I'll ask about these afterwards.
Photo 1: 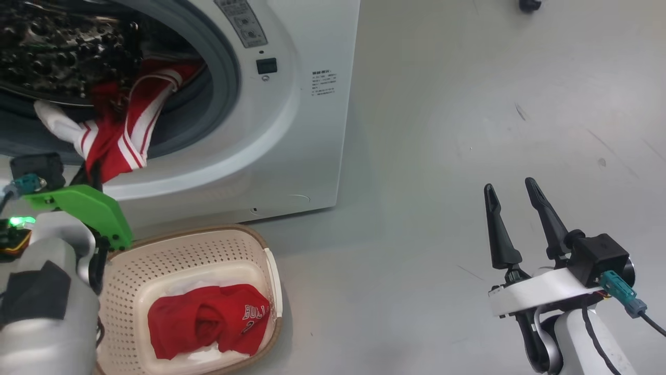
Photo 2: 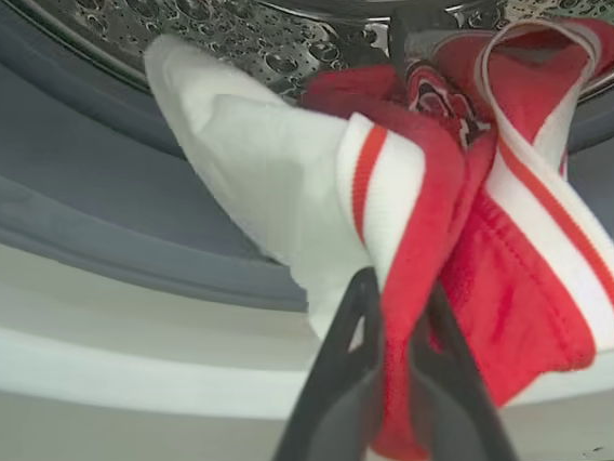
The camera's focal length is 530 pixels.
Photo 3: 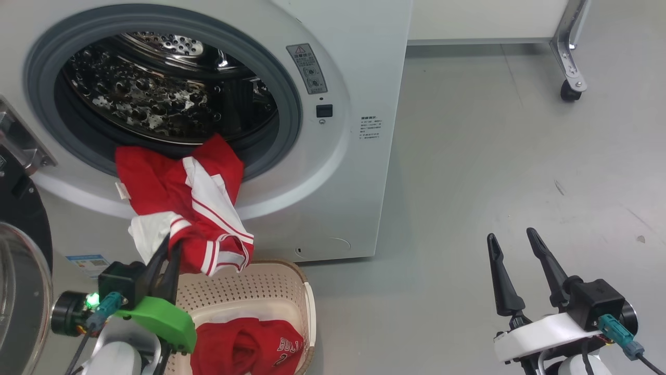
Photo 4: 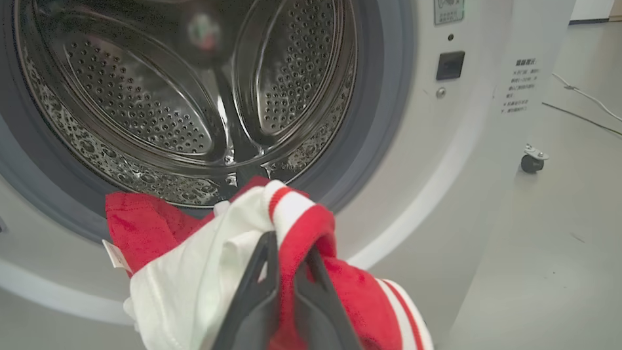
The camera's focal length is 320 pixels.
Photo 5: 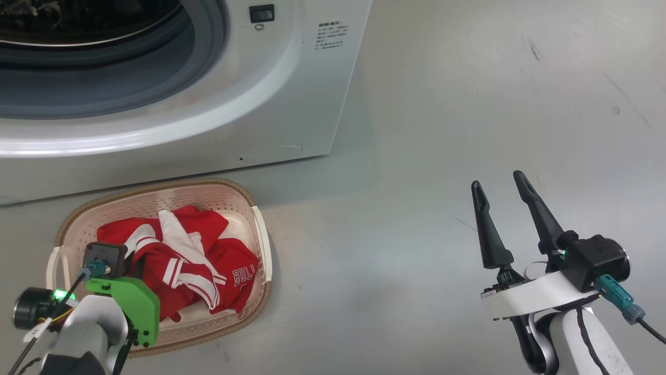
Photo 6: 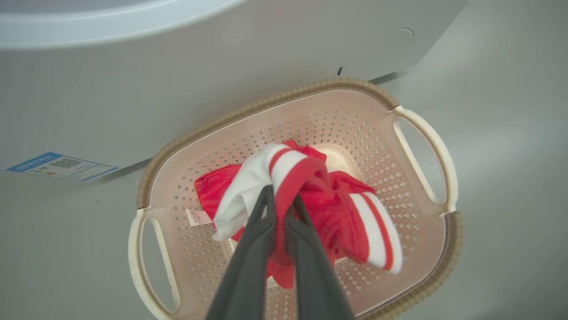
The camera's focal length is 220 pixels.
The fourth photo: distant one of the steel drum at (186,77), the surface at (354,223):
steel drum at (186,77)
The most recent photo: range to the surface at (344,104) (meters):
0.231
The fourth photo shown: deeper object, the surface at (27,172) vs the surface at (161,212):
surface at (161,212)
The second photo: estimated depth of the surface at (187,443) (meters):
0.292
